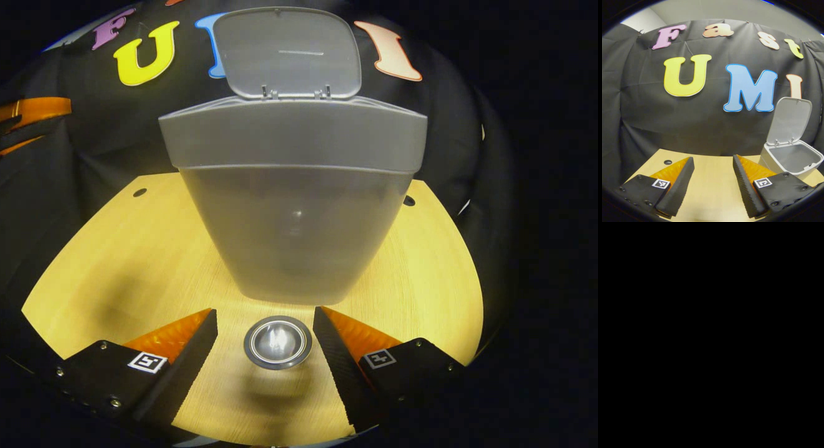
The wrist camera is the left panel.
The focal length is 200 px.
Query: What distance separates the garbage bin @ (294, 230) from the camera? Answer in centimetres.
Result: 15.8cm
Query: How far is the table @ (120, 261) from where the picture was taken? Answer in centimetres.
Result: 29.3cm
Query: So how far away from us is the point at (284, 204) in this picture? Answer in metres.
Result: 0.139m
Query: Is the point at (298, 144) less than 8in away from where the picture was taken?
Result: Yes
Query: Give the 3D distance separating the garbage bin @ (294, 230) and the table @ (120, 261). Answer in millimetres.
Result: 403mm
